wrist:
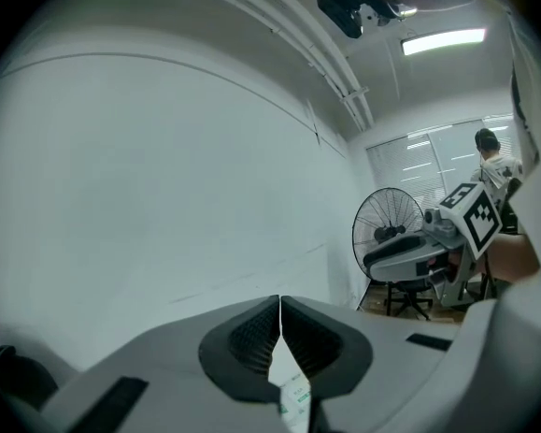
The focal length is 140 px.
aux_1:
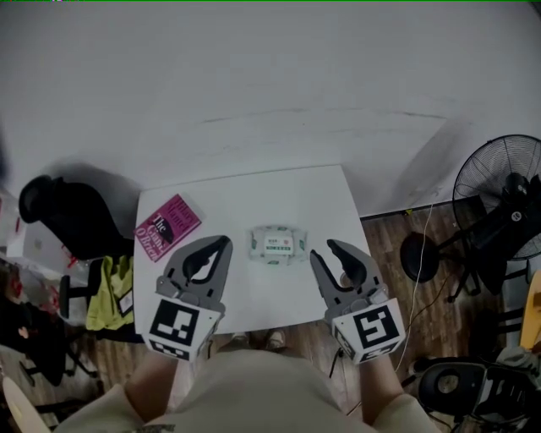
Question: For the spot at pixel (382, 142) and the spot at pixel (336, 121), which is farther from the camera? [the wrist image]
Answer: Of the two, the spot at pixel (382, 142) and the spot at pixel (336, 121), the farther is the spot at pixel (336, 121).

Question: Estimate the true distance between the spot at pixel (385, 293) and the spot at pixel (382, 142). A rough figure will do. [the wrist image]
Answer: The spot at pixel (385, 293) and the spot at pixel (382, 142) sit about 2.5 metres from each other.

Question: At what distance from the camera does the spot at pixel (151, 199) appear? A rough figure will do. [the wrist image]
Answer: The z-distance from the camera to the spot at pixel (151, 199) is 0.4 metres.

